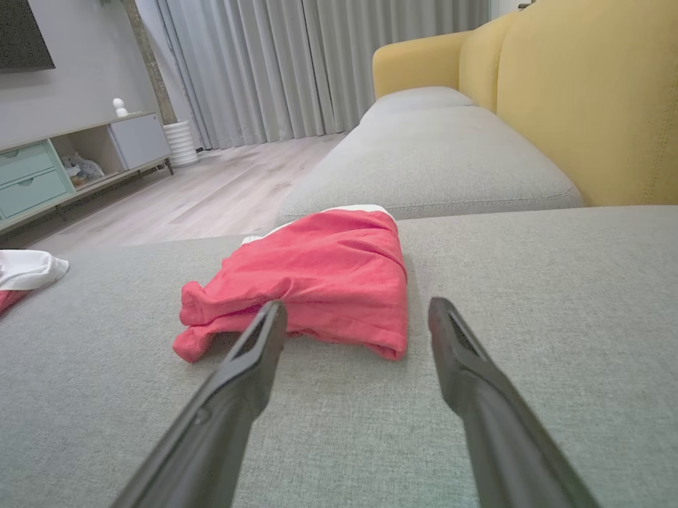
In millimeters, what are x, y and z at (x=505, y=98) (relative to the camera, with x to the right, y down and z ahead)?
(590, -553, 1262)

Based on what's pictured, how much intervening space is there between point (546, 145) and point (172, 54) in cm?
386.0

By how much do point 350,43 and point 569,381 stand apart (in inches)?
144.57

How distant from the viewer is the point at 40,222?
7.568 ft

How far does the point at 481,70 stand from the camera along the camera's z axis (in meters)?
1.622

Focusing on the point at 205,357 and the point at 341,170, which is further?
the point at 341,170

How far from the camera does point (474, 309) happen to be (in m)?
0.247

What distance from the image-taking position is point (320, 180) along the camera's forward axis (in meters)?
0.738

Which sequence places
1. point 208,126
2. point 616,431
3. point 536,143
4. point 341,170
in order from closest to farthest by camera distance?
point 616,431 → point 341,170 → point 536,143 → point 208,126

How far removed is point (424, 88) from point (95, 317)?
8.163ft

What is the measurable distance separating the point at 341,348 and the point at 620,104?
1.988ft

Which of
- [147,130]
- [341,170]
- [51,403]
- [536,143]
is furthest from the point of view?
[147,130]

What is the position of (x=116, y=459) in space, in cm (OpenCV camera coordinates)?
(-12.6, 11.7, 19.2)

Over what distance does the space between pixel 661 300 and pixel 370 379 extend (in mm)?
210

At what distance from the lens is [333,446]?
176 millimetres

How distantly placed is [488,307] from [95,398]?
10.99 inches

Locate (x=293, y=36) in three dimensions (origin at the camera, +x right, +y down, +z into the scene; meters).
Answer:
(-0.411, -1.973, 3.344)

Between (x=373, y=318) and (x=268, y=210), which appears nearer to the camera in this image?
(x=373, y=318)

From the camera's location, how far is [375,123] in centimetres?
127.9

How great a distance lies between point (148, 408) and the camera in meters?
0.219

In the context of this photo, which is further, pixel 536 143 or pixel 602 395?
pixel 536 143

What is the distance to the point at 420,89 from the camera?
2.313 meters

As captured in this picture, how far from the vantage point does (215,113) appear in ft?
12.398
